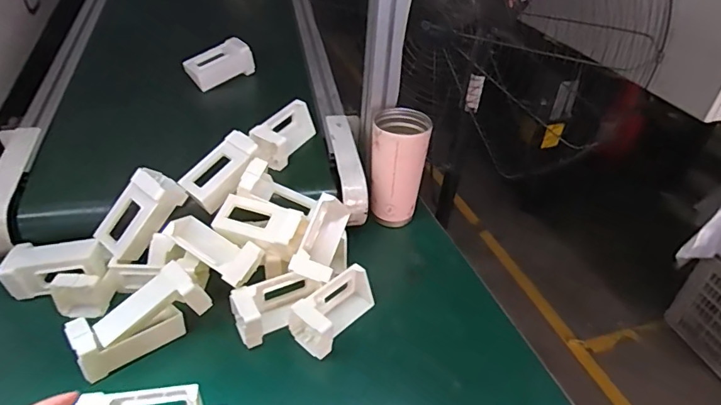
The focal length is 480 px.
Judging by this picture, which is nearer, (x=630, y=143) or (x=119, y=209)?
(x=119, y=209)

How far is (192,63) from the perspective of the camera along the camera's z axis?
2.650 feet

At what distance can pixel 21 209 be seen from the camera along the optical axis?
589 millimetres

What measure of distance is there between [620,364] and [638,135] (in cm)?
107.1

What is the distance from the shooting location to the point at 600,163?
7.083 feet

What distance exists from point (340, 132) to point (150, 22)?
68.6 centimetres

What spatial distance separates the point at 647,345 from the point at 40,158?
1.647 metres

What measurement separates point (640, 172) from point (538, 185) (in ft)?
1.475

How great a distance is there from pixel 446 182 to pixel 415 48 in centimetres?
41.7

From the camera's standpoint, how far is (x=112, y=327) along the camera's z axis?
0.505 metres

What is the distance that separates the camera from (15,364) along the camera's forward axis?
0.551 meters

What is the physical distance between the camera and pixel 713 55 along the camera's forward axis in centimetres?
107.8

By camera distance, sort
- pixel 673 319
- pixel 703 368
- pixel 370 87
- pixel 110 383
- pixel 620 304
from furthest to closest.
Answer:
pixel 620 304, pixel 673 319, pixel 703 368, pixel 370 87, pixel 110 383

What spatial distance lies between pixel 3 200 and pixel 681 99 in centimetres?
140.0

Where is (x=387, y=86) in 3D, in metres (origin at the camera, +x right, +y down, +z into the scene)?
(0.039, -0.169, 0.697)

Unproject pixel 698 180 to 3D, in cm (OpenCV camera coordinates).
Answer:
(140.9, -9.0, 199.0)

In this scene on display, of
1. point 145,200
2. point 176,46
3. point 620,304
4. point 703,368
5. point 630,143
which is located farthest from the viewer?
point 630,143

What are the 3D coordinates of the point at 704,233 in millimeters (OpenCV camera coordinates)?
(974, 88, 1350)

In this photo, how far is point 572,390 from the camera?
1.416m

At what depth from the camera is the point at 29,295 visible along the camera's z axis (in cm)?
57.4

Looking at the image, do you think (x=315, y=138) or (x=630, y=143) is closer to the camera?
(x=315, y=138)

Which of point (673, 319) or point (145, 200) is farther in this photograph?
point (673, 319)

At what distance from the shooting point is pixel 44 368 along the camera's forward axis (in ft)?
1.821
